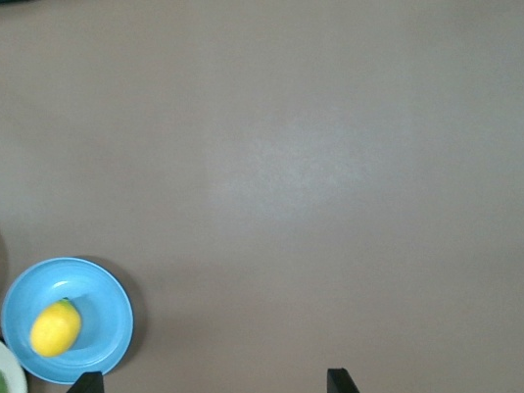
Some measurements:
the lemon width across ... 8.0 cm
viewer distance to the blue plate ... 59.9 cm
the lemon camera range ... 55.2 cm
